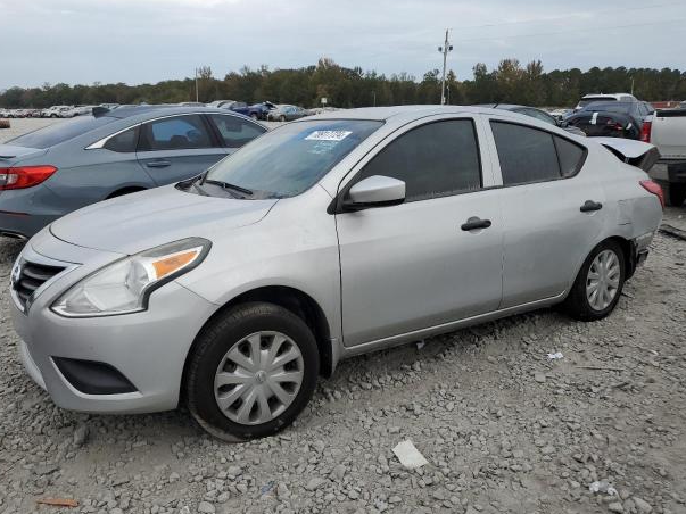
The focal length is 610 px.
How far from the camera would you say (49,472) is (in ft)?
9.22

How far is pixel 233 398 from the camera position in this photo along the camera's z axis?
2.89 m

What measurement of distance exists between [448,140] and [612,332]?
6.34 feet

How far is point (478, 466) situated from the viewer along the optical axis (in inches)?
113

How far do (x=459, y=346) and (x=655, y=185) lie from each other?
6.98ft

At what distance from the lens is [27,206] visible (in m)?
5.52

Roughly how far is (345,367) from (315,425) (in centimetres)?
70

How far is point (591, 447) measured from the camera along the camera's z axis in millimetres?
3011

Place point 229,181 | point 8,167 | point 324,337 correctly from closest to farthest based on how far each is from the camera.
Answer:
1. point 324,337
2. point 229,181
3. point 8,167

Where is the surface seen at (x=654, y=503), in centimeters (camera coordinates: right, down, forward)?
(133, 105, 261)

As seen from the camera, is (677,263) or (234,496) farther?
(677,263)

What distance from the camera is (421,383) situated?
3.67 metres

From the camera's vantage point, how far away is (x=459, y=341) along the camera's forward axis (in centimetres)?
424

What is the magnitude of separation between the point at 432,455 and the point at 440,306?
0.93 metres

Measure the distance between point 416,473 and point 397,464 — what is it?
11cm

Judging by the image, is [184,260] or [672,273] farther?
[672,273]

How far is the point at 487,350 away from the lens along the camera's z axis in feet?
13.5

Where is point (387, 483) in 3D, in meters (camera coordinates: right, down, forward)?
(0.20, 1.02, 2.74)

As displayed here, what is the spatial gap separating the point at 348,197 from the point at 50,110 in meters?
87.3

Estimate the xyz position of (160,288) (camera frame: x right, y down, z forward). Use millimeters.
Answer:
(-802, 138, 2665)

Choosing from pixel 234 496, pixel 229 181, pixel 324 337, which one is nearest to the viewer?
pixel 234 496

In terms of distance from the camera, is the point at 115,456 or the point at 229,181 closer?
the point at 115,456

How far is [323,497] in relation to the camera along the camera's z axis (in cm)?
265
